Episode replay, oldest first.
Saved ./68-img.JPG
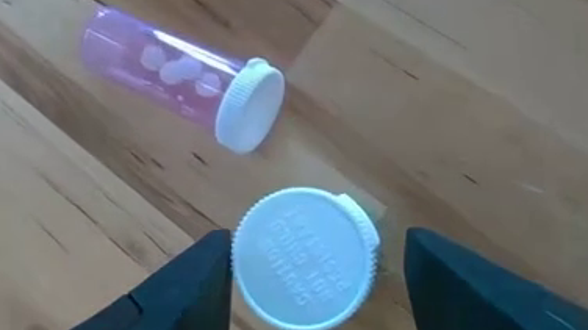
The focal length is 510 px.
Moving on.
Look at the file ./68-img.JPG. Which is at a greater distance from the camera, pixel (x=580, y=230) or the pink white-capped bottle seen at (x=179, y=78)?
That would be the pink white-capped bottle seen at (x=179, y=78).
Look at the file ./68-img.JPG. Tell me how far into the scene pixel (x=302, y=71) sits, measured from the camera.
That's 6.4 inches.
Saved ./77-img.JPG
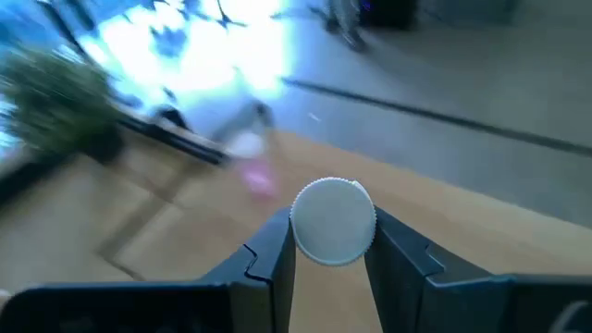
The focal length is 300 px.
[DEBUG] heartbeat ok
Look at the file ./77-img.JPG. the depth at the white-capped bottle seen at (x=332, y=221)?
Estimated at 3.6 inches.
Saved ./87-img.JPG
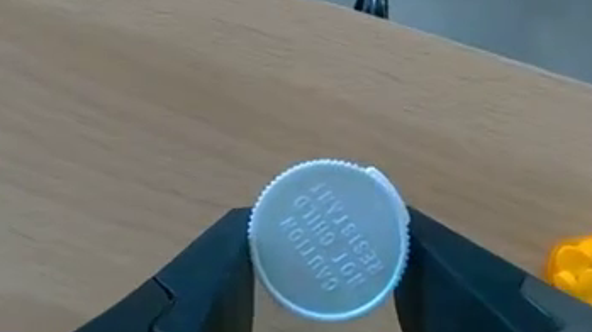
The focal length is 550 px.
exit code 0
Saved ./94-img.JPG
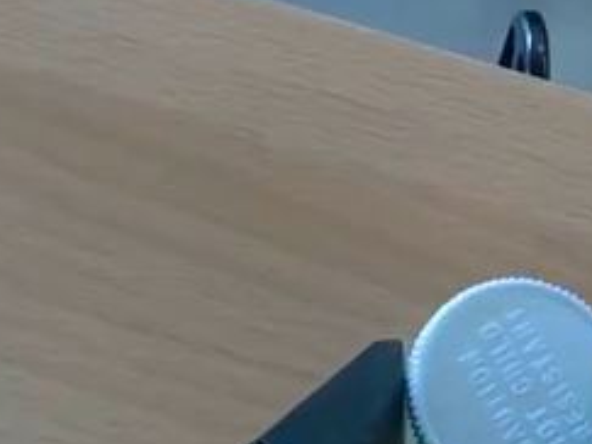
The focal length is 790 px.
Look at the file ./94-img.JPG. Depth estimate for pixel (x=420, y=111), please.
Roughly 6.7 inches from the viewpoint.
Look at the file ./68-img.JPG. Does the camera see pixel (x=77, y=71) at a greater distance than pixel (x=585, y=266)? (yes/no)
Yes.
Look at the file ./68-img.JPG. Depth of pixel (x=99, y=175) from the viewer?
6.8 inches or so.
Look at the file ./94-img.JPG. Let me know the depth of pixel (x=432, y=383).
Somewhere near 3.5 inches.
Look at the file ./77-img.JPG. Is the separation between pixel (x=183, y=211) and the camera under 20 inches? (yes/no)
Yes.
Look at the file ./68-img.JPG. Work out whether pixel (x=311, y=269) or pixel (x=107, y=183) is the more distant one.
Pixel (x=107, y=183) is further.
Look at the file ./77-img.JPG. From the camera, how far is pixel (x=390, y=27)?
Roughly 102.7 inches from the viewpoint.
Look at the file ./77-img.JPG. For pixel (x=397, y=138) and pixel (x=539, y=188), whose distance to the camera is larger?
Probably pixel (x=397, y=138).
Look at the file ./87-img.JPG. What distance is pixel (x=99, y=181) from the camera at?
About 6.4 inches from the camera.
